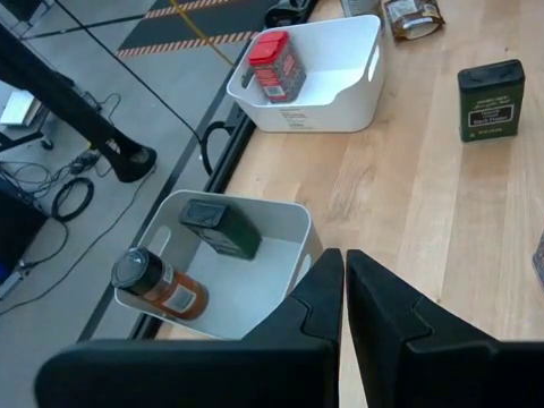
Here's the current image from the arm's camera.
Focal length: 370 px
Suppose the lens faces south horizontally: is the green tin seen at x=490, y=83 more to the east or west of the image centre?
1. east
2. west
2.
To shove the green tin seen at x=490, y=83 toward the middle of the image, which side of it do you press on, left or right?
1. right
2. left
1.
